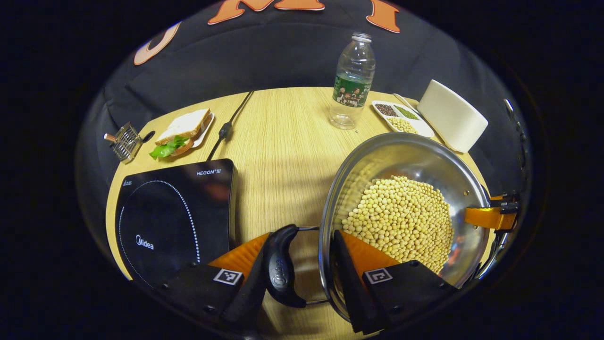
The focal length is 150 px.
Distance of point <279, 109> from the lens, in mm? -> Approximately 296mm
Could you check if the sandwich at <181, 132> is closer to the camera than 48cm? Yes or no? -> Yes
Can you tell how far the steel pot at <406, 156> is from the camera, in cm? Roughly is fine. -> Approximately 17cm
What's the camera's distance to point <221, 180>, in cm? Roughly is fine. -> Approximately 14cm
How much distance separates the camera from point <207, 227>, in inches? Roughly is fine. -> Approximately 4in
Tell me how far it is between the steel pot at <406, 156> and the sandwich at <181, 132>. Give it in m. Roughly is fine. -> Approximately 0.36m
